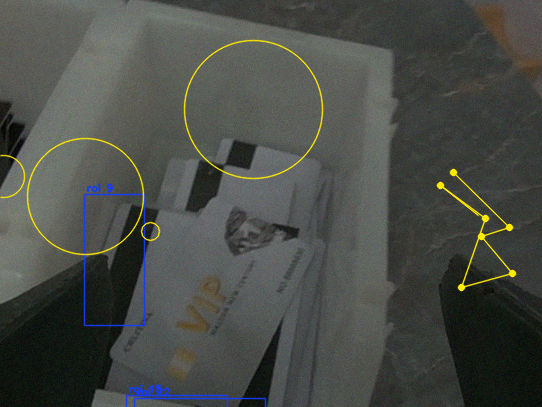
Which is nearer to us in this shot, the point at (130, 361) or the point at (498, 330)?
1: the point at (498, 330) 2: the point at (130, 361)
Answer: 1
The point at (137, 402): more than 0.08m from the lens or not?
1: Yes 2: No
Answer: 1
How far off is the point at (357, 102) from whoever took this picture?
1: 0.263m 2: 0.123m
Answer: 1
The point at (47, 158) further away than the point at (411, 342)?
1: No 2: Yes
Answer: 1
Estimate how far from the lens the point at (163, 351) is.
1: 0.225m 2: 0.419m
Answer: 1
